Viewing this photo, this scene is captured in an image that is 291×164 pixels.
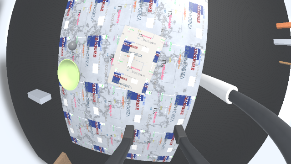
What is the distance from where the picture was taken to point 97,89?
1.316ft

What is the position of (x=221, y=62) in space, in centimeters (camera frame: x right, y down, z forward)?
(90.0, -23.2, 100.0)

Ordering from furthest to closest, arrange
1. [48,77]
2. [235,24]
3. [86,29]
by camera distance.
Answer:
1. [48,77]
2. [235,24]
3. [86,29]

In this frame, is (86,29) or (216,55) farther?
(216,55)

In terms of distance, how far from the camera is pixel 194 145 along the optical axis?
1.299m

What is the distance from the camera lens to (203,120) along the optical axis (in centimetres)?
118.7

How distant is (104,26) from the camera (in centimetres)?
34.1

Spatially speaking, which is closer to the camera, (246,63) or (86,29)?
(86,29)

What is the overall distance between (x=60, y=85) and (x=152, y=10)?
1.764ft

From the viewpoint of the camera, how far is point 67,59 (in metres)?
0.334

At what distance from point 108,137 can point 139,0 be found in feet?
2.073

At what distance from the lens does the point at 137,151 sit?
18.96 inches

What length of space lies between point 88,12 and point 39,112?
2.405 meters

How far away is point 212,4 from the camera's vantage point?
0.834m

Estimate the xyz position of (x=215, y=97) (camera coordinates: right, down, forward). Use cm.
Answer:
(88.3, 20.0, 110.7)

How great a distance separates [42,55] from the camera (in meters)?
1.032

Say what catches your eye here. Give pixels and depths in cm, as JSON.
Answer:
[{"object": "plug", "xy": [130, 59], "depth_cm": 34.7}, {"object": "bowl", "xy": [69, 74], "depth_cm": 38.6}, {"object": "ball", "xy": [72, 45], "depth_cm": 32.6}, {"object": "book", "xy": [141, 61], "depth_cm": 36.0}]

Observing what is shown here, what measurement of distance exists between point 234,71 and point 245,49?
0.401 m
